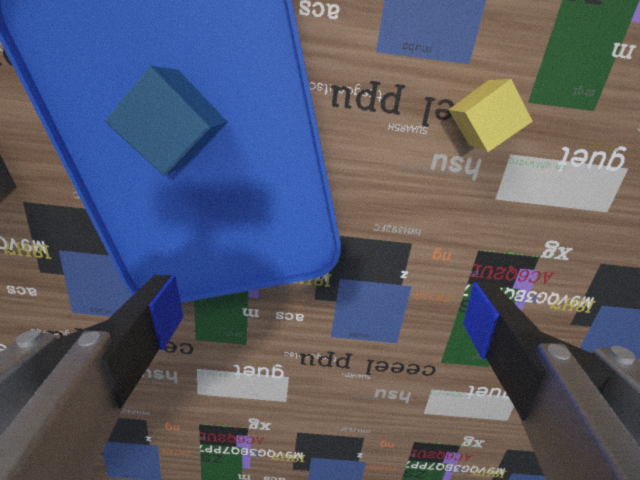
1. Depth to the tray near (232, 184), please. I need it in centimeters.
The camera is 26.0 centimeters from the tray near (232, 184).
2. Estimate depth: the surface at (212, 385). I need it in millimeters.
The depth is 348 millimeters.
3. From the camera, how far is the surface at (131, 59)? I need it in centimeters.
Approximately 22.6 centimeters.
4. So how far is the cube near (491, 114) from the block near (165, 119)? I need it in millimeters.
Approximately 199 millimeters.
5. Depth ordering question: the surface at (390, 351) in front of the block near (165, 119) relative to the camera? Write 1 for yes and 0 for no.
0
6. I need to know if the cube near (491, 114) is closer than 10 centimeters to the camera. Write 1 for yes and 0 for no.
0
